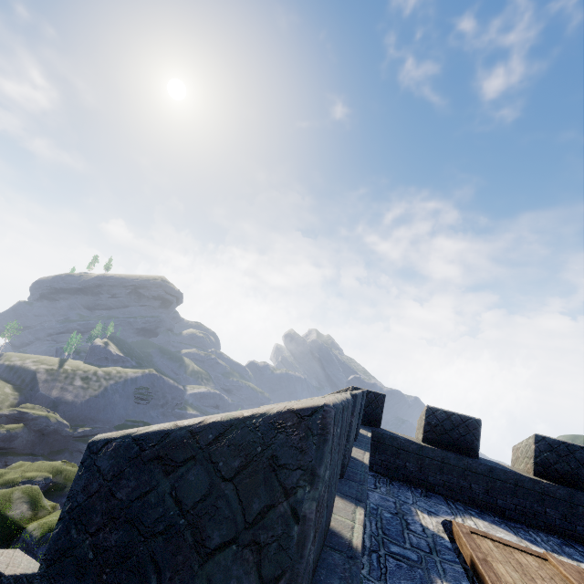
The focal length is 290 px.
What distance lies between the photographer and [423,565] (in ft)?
13.1

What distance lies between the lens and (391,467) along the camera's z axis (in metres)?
7.61

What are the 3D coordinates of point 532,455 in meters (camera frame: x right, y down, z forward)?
(5.92, 4.03, 7.19)

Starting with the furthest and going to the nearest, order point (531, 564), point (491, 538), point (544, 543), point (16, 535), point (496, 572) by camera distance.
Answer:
point (16, 535) → point (544, 543) → point (491, 538) → point (531, 564) → point (496, 572)

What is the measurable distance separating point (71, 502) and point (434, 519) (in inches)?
259

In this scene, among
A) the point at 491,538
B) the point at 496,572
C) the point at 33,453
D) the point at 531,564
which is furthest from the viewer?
the point at 33,453

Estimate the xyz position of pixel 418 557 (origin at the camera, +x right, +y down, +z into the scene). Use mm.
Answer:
(1795, 3766, 4148)

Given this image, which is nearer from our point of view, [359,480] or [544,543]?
[359,480]

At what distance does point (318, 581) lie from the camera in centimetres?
163

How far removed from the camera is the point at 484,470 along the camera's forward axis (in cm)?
709

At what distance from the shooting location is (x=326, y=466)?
4.47 feet

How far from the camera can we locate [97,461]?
149 cm

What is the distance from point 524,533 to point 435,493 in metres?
1.71

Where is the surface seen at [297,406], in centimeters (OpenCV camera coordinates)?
(3, 53, 134)

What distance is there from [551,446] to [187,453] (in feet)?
30.8

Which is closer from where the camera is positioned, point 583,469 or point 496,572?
point 496,572

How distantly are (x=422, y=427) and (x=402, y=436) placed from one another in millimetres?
598

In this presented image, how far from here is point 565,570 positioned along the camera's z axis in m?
4.71

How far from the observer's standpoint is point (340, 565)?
182cm

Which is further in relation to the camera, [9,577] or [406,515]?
[9,577]

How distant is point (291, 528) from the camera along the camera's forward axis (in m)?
1.18

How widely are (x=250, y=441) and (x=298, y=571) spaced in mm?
510

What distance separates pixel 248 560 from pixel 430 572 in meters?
4.23
